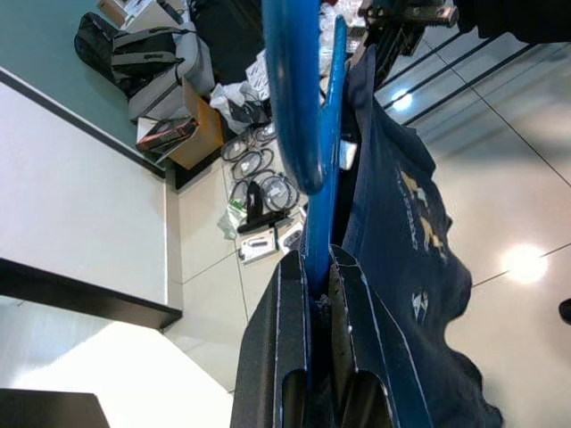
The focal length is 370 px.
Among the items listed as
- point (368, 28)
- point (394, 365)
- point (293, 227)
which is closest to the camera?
point (394, 365)

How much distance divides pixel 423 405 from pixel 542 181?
106.8 cm

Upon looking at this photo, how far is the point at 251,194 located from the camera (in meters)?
1.34

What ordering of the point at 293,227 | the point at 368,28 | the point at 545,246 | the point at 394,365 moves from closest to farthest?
the point at 394,365 < the point at 368,28 < the point at 545,246 < the point at 293,227

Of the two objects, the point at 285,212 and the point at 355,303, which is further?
the point at 285,212

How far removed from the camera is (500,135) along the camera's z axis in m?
1.02

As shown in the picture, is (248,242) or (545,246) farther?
(248,242)

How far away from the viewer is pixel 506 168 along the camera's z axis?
97.6 cm

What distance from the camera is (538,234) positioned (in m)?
0.88

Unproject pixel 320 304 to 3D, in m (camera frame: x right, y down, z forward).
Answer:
(0.008, 0.023, 0.088)

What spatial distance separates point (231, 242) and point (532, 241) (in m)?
0.92

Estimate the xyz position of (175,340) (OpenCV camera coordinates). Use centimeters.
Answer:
(-40.3, 45.3, 126.4)

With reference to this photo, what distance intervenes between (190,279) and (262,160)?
21.28 inches

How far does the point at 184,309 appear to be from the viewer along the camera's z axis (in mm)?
1300

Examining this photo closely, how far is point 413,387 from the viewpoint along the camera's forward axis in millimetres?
63

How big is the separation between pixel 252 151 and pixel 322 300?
144.8 cm

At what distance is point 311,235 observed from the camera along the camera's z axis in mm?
94

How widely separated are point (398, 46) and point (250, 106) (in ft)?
4.29

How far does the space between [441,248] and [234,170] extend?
1.25m

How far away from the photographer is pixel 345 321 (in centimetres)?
7.4

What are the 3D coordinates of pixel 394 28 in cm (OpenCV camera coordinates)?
(8.3, -14.6, 28.2)

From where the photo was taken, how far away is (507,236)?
90.6 centimetres

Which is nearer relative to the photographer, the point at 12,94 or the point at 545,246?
the point at 545,246
